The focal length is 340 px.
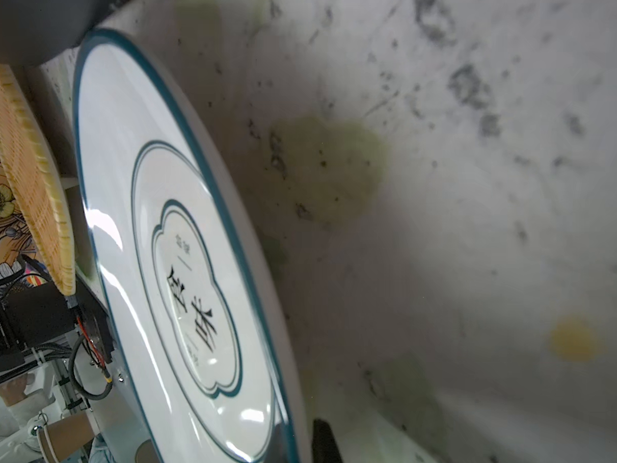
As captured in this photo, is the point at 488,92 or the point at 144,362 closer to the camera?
the point at 488,92

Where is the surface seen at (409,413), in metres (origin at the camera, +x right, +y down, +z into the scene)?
(0.028, 0.047, 0.092)

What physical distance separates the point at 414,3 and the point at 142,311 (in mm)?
192

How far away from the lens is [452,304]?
75 millimetres

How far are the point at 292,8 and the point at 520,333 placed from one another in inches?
3.26

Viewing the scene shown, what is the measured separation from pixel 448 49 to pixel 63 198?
0.27 metres

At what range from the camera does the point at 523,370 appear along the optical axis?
6.8 cm

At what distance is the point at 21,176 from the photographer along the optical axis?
34.4cm

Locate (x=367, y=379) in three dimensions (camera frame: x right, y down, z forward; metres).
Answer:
(0.017, 0.041, 0.100)

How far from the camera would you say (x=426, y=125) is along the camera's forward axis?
69mm

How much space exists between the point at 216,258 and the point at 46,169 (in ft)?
0.63

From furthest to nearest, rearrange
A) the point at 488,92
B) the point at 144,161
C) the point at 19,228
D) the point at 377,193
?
1. the point at 19,228
2. the point at 144,161
3. the point at 377,193
4. the point at 488,92

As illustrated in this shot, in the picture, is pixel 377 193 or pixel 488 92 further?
pixel 377 193

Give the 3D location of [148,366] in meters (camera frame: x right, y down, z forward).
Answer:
(-0.098, 0.077, 0.204)

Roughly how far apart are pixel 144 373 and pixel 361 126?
20.2 cm

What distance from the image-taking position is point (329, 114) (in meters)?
0.08

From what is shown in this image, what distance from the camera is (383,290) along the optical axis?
0.09m

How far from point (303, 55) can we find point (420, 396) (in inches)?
3.37

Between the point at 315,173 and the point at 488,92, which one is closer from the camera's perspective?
the point at 488,92

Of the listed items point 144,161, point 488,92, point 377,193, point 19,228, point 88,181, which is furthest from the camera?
point 19,228

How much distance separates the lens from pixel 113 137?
14.7 cm

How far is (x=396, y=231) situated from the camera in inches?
3.15

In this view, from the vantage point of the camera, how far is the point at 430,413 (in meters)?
0.09
